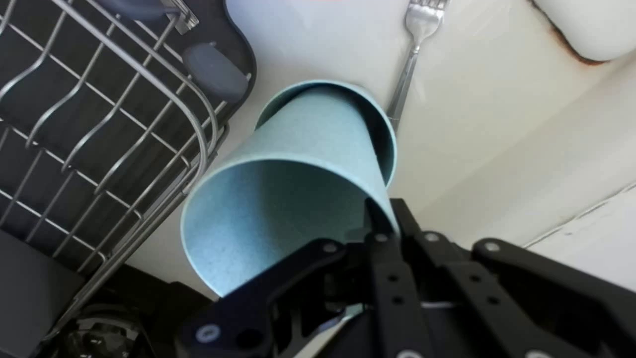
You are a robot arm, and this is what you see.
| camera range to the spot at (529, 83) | 31cm. |
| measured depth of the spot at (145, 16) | 19cm. |
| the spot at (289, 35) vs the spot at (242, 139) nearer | The spot at (289, 35). |
